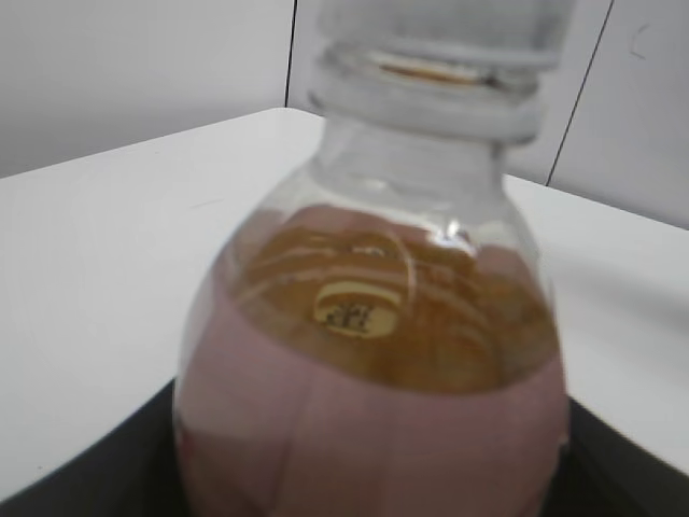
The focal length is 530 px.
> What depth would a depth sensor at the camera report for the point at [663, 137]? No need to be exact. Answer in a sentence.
The estimated depth of the point at [663, 137] from the camera is 23 inches.
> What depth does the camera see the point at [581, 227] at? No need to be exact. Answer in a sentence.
Along the camera's viewing axis, the point at [581, 227] is 22 inches out.
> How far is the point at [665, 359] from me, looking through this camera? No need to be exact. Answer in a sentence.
The point at [665, 359] has a depth from the camera of 15 inches.
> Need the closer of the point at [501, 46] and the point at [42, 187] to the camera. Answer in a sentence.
Looking at the point at [501, 46] and the point at [42, 187], the camera sits closer to the point at [42, 187].
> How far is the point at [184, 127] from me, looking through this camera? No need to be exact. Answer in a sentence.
Relative to the camera, the point at [184, 127] sits at a depth of 27 inches.
